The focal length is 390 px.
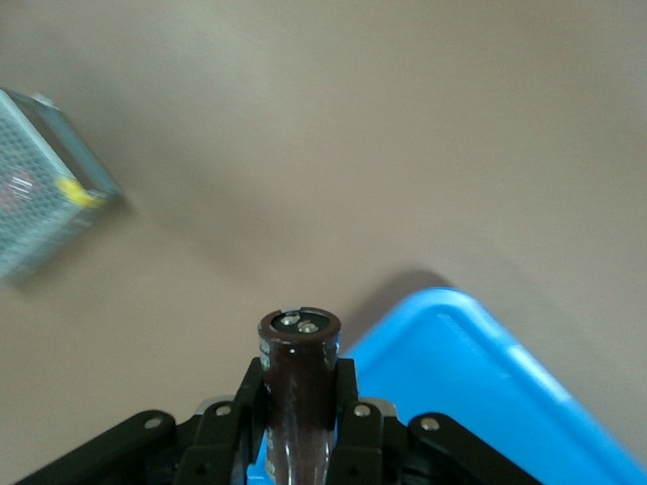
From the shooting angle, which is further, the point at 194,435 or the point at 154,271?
the point at 154,271

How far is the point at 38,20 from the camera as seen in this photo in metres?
0.302

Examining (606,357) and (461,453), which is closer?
(461,453)

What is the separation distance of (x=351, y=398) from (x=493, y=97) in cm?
25.7

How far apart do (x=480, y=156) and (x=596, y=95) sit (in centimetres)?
9.3

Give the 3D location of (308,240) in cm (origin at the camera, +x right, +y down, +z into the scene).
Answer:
(-1.4, -0.5, 31.2)

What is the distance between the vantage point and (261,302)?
32.0 cm

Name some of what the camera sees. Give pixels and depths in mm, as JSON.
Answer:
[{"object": "dark brown capacitor", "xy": [298, 356], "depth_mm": 131}]

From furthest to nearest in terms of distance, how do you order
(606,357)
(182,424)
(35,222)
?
(606,357) > (35,222) > (182,424)

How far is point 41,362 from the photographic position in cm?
33.7

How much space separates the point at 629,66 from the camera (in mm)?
283

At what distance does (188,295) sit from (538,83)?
317mm

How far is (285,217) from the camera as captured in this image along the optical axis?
310mm

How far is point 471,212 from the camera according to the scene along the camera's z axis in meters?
0.302

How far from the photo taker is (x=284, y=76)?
0.974 ft

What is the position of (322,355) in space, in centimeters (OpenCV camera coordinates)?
(-0.1, 3.7, 13.3)

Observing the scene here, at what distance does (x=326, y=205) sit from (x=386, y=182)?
0.050 metres

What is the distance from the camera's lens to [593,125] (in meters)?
0.289
